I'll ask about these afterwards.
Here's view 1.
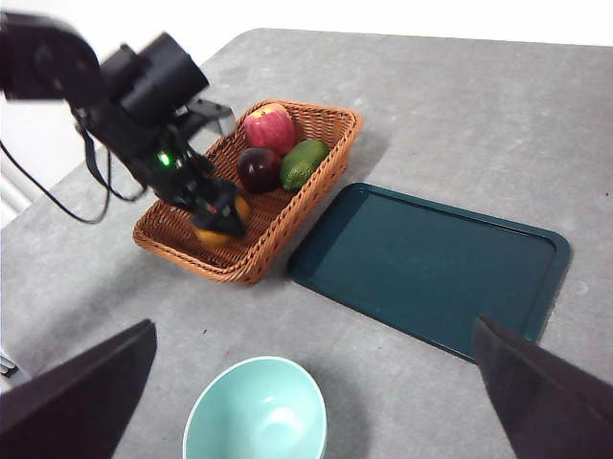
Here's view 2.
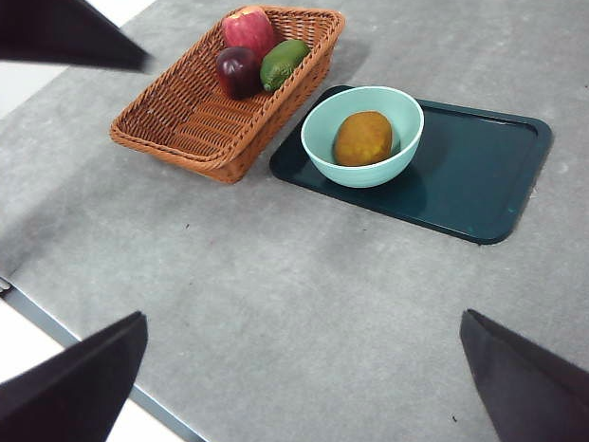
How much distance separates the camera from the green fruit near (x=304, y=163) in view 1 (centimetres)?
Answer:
53.4
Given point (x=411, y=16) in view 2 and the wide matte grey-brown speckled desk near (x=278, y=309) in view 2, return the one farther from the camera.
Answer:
point (x=411, y=16) in view 2
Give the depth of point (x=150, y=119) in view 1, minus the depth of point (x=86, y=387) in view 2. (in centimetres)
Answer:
32.0
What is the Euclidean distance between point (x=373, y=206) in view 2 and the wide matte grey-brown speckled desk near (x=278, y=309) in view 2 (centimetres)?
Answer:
13.9
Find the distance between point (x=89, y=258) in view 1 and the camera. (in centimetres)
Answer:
61.7
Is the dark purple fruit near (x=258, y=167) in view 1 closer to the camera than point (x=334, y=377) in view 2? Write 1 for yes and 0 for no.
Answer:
0
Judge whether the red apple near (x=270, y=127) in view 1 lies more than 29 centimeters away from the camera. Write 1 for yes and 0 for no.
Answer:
1
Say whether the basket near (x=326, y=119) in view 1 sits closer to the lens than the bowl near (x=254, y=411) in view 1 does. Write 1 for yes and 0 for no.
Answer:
0
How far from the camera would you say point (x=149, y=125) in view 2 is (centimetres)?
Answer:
54.9
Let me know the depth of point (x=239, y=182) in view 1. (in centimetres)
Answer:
61.6
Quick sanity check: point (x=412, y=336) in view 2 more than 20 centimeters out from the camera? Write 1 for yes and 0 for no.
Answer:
1
